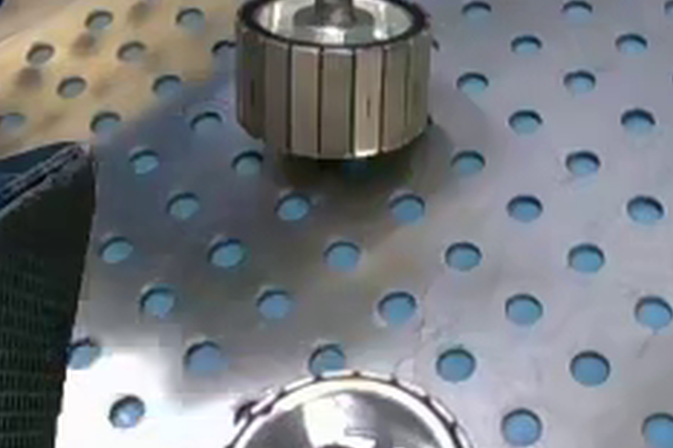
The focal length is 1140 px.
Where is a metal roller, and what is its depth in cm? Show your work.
Position in the image: (330, 56)
Opposite edges: (238, 72), (428, 72)
Size in pixels = 428 − 238 = 190 px
Physical size ≈ 3.4 cm
Distance from the camera = focal length × physical size ÷ size in pixels = 1140 × 3.4 ÷ 190 = 20.4 cm
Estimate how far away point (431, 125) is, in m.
0.221
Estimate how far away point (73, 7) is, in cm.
25.8
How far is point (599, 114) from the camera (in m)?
0.218
